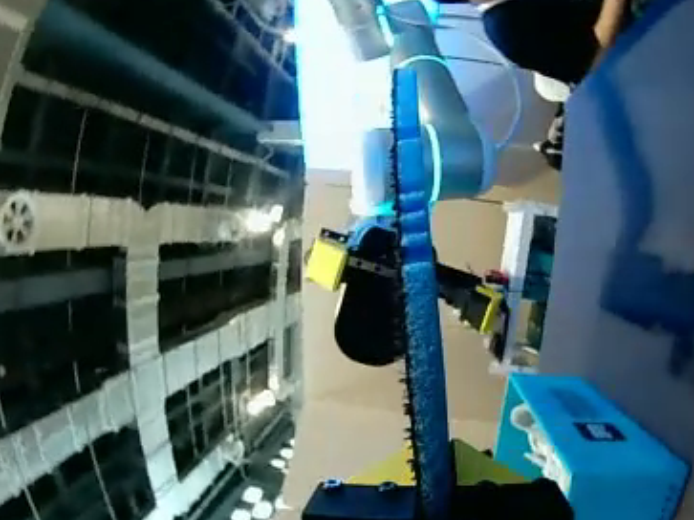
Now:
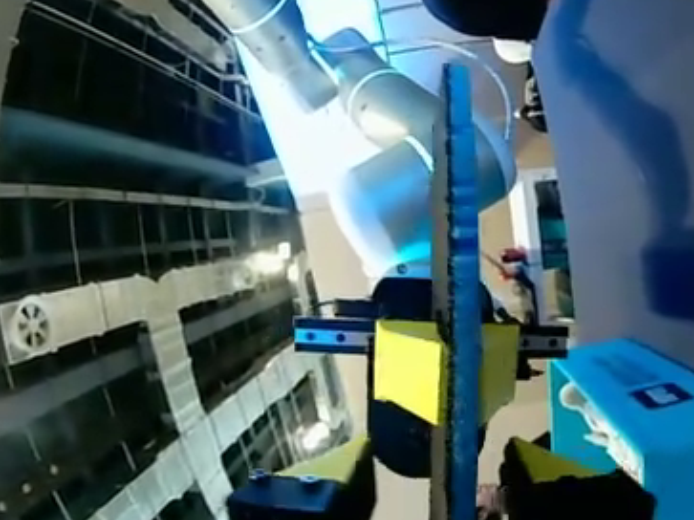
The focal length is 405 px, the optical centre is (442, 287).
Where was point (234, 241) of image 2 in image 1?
[230, 191]
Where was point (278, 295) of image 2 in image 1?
[258, 255]
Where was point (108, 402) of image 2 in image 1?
[69, 317]
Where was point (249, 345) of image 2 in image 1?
[218, 297]
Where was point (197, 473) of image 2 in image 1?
[138, 410]
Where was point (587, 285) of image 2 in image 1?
[559, 322]
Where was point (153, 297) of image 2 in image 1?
[139, 225]
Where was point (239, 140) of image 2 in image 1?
[263, 94]
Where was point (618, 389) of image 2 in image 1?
[564, 417]
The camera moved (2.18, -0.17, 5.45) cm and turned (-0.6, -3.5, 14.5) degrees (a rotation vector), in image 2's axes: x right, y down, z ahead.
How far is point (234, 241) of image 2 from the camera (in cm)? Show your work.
Match in image 1: (230, 191)
Lens distortion: too large to triangulate
Depth by eye: about 552.0 cm
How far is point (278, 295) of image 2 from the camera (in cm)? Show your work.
Match in image 1: (258, 255)
Lens distortion: too large to triangulate
Depth by eye: about 647.0 cm
